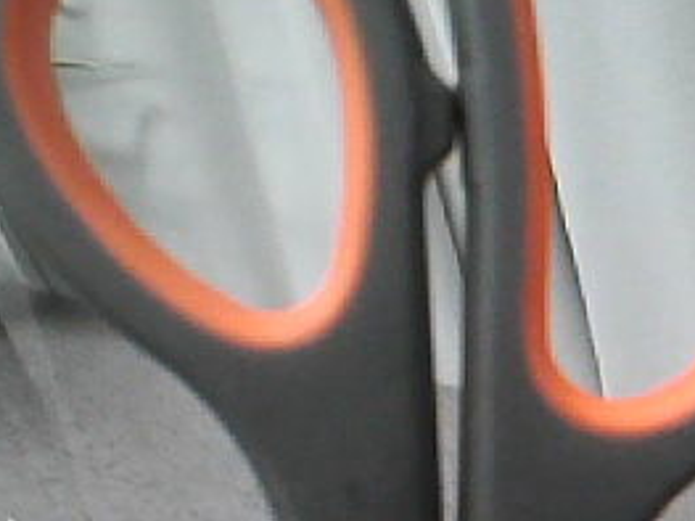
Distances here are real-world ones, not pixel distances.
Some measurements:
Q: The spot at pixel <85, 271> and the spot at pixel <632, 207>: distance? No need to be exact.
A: 0.39 meters
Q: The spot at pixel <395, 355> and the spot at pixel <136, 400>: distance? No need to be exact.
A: 0.62 meters
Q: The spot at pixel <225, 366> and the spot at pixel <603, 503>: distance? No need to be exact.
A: 0.03 meters
